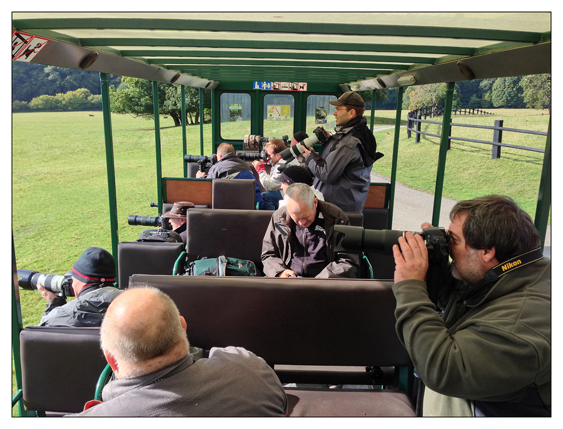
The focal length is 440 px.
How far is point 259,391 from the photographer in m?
1.50

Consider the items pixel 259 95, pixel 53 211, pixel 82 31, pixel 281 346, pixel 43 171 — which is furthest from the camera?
pixel 43 171

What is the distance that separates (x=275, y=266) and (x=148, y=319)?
1.74 meters

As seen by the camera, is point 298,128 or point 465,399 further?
point 298,128

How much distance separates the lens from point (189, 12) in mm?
2191

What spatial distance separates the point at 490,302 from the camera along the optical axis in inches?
56.9

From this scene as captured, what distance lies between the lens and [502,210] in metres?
1.47

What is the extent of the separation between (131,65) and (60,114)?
2141 centimetres

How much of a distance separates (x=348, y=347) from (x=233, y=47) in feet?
7.29

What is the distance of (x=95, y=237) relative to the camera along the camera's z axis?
11250 mm

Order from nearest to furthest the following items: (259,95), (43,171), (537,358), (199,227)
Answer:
(537,358)
(199,227)
(259,95)
(43,171)

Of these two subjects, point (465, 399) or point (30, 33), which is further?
point (30, 33)

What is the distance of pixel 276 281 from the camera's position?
2.15m

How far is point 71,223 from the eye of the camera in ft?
41.6

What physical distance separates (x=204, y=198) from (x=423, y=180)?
43.0ft

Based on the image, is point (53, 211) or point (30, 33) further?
point (53, 211)

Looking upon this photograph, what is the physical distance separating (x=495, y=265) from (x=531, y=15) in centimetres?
131

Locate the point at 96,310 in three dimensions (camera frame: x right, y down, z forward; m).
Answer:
(-0.95, 0.49, 2.25)

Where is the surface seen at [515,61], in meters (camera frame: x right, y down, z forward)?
(1.50, -0.98, 2.81)

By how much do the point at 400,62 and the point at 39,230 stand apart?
11207mm

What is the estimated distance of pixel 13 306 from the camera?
2492 millimetres

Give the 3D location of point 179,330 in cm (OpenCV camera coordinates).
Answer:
(-34, 39, 148)

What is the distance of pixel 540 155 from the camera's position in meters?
13.3
